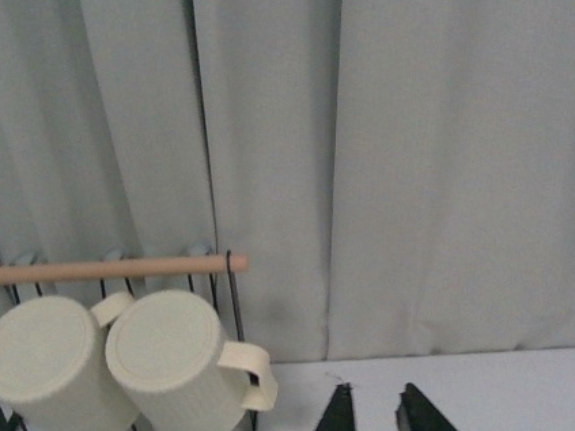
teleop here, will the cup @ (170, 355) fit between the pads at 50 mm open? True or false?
False.
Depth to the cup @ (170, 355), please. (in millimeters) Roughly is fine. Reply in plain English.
The estimated depth of the cup @ (170, 355) from the camera is 338 mm.
